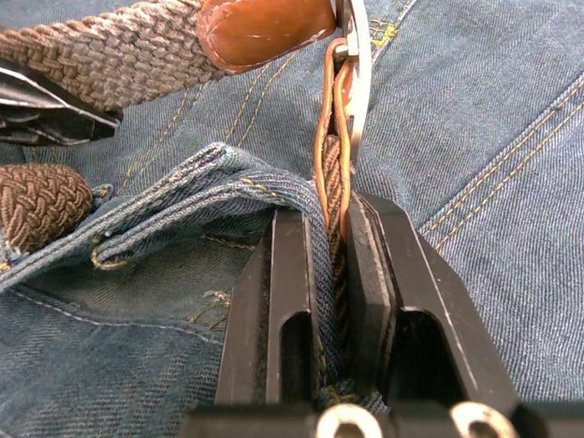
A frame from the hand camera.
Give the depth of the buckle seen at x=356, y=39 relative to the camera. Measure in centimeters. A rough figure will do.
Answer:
9 cm
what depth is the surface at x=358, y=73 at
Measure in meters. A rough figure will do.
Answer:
0.09 m
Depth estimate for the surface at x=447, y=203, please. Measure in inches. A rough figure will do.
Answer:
6 in
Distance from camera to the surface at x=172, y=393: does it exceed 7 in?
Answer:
No
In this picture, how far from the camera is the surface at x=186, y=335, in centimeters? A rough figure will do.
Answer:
10 cm
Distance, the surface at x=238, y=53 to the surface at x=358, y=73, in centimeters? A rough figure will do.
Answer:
4 cm
